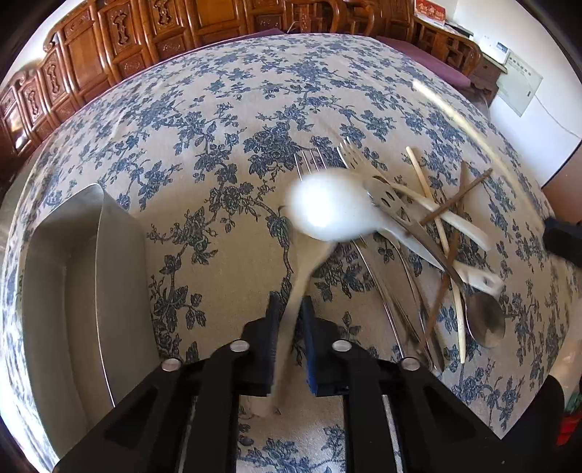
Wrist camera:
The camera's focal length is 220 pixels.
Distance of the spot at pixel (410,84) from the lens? 10.3 inches
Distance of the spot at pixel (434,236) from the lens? 5.9 inches
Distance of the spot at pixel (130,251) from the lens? 4.8 inches
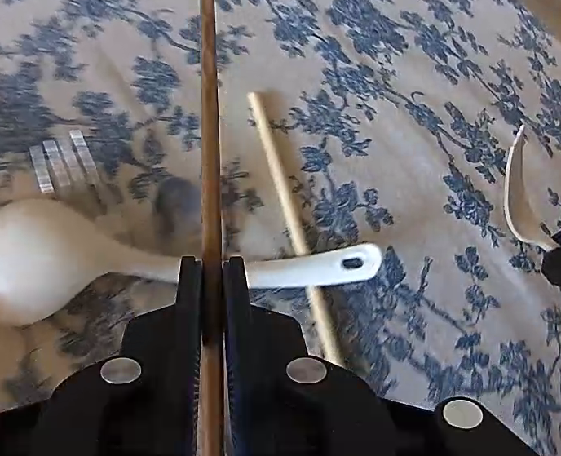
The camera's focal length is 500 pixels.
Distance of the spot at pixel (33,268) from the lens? 6.6 inches
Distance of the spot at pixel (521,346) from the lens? 9.1 inches
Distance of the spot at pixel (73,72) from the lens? 9.3 inches
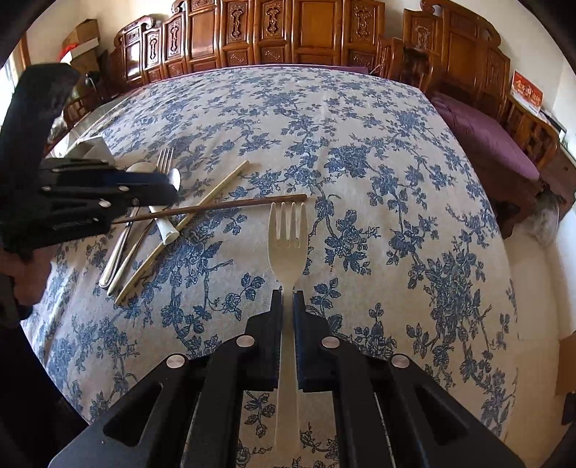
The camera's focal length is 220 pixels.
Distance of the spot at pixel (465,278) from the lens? 5.9 inches
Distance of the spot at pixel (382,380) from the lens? 2.4 inches
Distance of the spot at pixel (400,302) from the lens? 5.6 inches
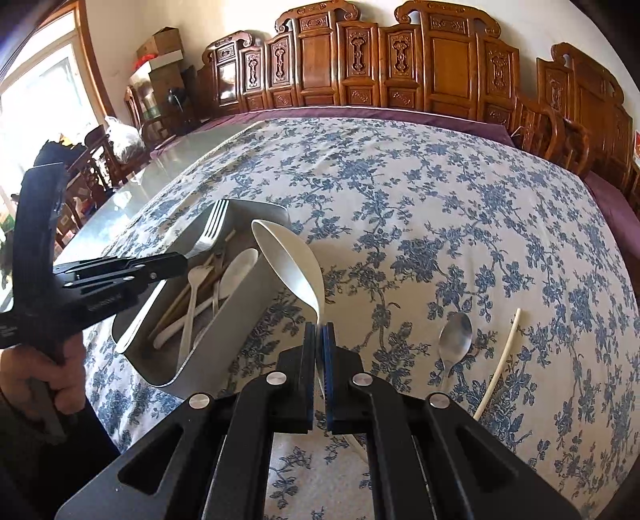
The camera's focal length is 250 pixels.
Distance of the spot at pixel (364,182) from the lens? 13.9 inches
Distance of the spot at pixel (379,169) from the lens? 14.9 inches
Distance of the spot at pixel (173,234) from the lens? 13.8 inches
